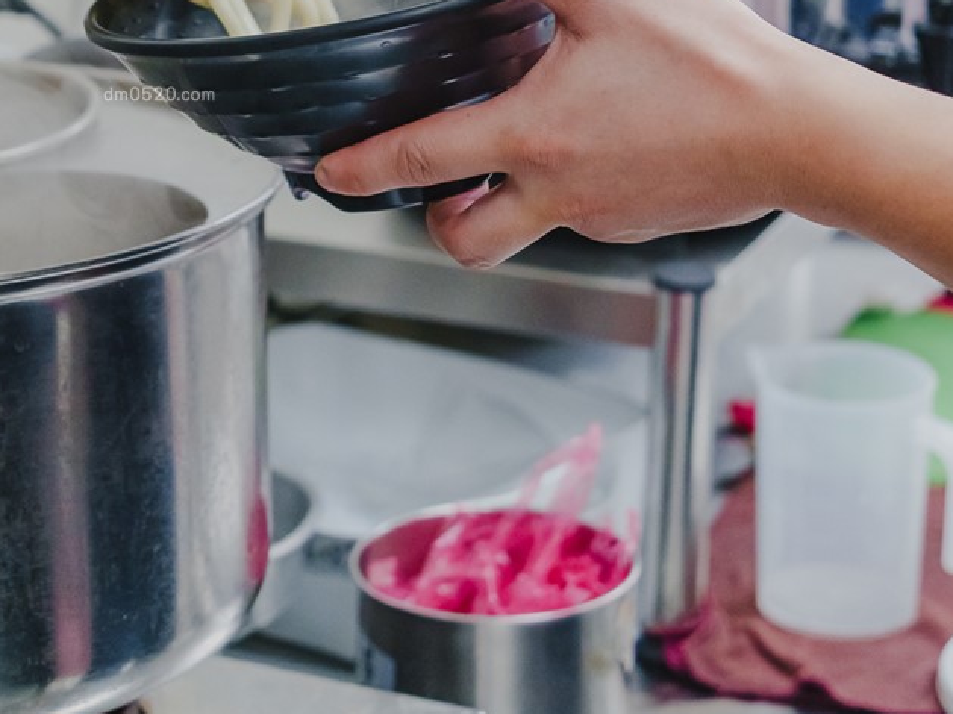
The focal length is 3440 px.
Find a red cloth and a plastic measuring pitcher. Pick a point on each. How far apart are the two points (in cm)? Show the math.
Red cloth: at (837, 664), depth ≈ 172.2 cm
Plastic measuring pitcher: at (852, 487), depth ≈ 176.5 cm
Difference across the image ≈ 8.3 cm
Depth difference = 176.5 - 172.2 = 4.3 cm
Total distance = sqrt(difference across the image^2 + depth difference^2) = sqrt(8.3^2 + 4.3^2) = 9.3 cm
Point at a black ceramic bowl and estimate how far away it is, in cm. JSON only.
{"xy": [378, 32], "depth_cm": 126.0}
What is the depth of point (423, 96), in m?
1.301
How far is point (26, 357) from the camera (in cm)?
128.5
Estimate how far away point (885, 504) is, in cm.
176.5
